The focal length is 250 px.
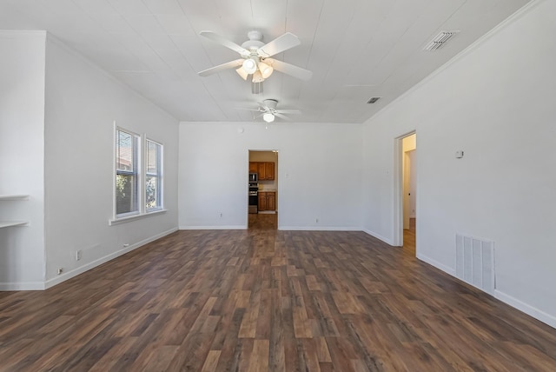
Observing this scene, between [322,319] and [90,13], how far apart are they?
11.4ft

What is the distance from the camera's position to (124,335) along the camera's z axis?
1860 millimetres

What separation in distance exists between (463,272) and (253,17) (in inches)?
143

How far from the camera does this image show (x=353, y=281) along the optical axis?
2979mm

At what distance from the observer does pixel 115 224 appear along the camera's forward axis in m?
3.85

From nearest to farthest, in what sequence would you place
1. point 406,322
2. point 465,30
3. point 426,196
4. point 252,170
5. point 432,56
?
point 406,322
point 465,30
point 432,56
point 426,196
point 252,170

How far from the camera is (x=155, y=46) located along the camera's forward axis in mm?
2883

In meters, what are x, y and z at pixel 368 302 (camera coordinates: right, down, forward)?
(0.88, 1.13, 2.43)

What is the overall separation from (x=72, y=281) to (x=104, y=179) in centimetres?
140

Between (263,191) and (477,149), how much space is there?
832 centimetres

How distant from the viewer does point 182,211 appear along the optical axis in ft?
20.9

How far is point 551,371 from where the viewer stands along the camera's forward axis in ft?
4.93

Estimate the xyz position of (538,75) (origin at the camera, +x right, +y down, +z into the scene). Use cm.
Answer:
(224, -95, 215)

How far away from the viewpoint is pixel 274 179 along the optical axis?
10.8m

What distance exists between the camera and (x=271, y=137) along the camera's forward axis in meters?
6.42

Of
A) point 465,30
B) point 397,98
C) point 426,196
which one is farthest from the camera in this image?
point 397,98

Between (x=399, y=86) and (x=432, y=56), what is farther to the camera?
(x=399, y=86)

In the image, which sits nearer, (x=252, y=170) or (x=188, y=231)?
(x=188, y=231)

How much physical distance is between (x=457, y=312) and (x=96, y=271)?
406 centimetres

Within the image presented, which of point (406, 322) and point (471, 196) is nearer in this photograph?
point (406, 322)

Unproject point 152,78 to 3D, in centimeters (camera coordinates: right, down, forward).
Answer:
(-190, -162, 378)

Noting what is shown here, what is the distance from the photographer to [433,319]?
6.89 ft

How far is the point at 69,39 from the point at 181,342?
3342 mm
